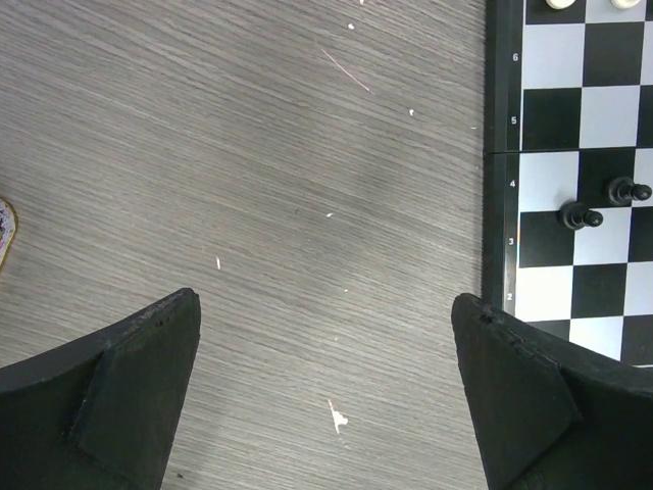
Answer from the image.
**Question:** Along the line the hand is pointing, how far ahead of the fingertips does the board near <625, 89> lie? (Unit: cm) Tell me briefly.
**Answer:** 13.0 centimetres in the pointing direction.

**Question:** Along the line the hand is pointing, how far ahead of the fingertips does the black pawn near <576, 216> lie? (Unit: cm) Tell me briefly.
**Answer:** 8.1 centimetres in the pointing direction.

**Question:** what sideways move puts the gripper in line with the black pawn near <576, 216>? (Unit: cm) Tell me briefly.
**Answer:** 13.3 centimetres to the right.

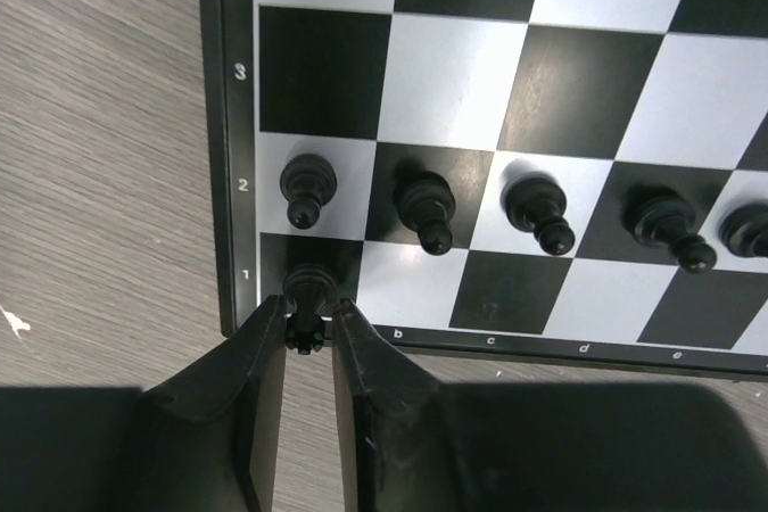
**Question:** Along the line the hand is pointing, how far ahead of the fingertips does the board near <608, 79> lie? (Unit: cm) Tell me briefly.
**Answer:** 2.4 centimetres in the pointing direction.

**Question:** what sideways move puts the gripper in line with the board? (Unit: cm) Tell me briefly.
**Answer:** 7.4 centimetres to the right.

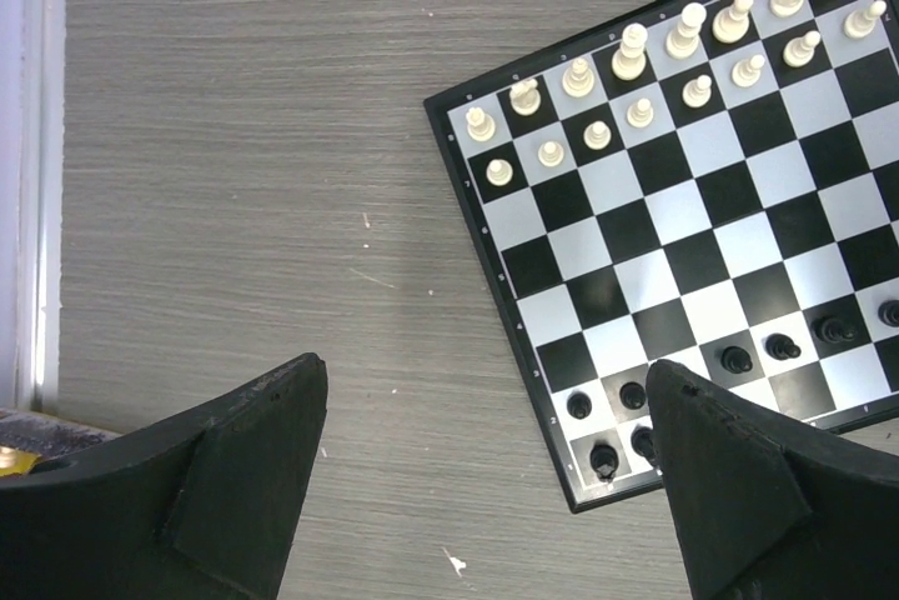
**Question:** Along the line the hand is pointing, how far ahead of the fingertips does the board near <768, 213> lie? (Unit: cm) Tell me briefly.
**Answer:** 16.4 centimetres in the pointing direction.

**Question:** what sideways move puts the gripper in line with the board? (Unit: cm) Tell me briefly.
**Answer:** 16.6 centimetres to the right.

